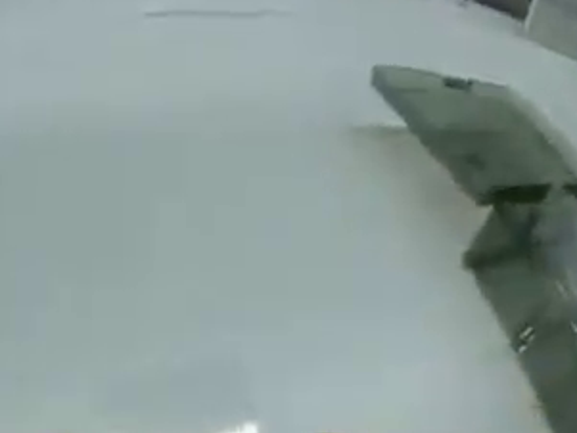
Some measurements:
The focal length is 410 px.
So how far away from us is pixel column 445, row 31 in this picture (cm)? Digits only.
61.9

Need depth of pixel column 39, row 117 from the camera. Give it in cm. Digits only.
23.2

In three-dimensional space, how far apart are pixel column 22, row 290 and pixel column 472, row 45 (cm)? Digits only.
71.6

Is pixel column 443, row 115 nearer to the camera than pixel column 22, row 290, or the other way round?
pixel column 22, row 290

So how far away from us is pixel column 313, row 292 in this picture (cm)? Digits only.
17.2

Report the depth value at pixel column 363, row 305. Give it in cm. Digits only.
17.2

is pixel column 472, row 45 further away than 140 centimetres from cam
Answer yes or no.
No

